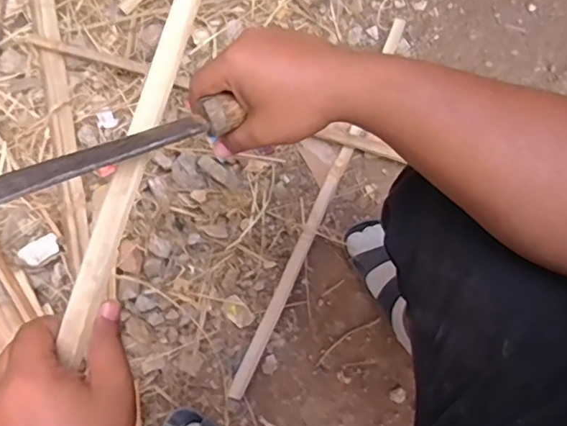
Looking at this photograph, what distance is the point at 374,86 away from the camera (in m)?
0.361

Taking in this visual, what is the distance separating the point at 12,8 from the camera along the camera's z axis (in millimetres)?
989

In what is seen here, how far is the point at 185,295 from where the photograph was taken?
83.0cm

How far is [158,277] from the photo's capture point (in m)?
0.857

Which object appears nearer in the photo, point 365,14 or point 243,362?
point 243,362

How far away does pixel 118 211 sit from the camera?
41.2 centimetres

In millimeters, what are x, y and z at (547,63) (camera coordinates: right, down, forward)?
(469, -265, 917)

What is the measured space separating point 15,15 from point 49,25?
0.075 m

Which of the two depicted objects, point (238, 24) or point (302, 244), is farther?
point (238, 24)

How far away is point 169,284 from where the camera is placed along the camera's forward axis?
85.2 cm

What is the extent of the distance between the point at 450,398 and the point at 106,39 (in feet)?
2.673

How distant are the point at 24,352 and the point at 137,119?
180 mm

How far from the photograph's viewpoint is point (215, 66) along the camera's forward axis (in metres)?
0.399

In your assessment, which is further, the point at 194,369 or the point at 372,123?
the point at 194,369

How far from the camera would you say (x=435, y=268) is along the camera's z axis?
0.430 meters

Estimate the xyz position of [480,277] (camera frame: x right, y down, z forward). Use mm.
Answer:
(151, 49, 408)

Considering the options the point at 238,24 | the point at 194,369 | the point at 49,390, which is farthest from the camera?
the point at 238,24

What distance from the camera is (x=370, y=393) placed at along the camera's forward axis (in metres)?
0.805

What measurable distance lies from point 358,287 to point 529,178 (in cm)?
53.9

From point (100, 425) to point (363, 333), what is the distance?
0.532 metres

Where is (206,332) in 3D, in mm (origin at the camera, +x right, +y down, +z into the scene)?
(-112, 176, 823)

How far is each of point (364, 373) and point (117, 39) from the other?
691 millimetres

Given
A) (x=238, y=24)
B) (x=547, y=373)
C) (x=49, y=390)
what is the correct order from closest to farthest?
1. (x=49, y=390)
2. (x=547, y=373)
3. (x=238, y=24)
